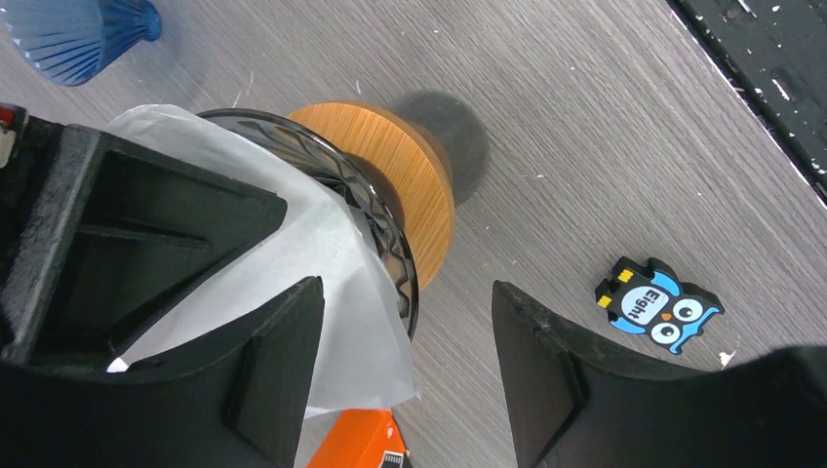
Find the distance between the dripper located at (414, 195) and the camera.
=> 17.5 centimeters.
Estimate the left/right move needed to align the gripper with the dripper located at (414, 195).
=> Right 0.3 centimeters.
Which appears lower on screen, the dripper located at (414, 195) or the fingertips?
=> The fingertips.
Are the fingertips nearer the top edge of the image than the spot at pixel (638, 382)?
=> Yes.
